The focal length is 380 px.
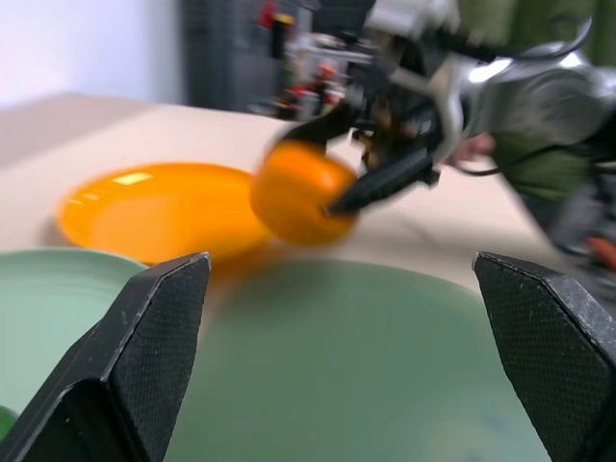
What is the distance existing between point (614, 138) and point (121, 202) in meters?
0.42

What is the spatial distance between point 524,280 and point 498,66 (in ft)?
0.76

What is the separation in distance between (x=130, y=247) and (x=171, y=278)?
0.857 ft

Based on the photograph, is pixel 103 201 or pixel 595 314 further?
pixel 103 201

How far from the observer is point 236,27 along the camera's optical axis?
3.365 ft

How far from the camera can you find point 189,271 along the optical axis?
8.8 centimetres

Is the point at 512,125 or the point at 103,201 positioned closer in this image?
the point at 512,125

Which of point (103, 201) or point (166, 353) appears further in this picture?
point (103, 201)

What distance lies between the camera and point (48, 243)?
0.31 meters

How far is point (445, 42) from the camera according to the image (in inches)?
7.94

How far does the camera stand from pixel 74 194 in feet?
1.16

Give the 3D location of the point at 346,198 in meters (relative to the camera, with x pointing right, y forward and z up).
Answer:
(0.021, 0.206, 0.018)

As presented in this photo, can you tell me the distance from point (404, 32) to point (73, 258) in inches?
10.08

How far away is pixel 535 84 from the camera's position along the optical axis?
0.26 meters

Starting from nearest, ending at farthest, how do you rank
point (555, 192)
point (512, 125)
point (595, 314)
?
point (595, 314) → point (512, 125) → point (555, 192)

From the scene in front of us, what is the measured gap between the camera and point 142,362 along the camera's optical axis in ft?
0.21

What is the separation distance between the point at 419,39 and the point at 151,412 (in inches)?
8.29

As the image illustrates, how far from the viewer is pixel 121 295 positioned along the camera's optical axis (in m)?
0.07

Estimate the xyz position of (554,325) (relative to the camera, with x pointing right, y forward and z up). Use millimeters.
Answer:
(45, 69, -17)

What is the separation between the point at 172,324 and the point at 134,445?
0.075 feet

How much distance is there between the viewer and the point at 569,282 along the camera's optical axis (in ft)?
0.24

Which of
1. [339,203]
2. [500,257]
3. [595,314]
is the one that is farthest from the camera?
[339,203]

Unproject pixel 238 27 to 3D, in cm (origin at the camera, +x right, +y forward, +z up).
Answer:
(-19.1, 103.1, 56.4)
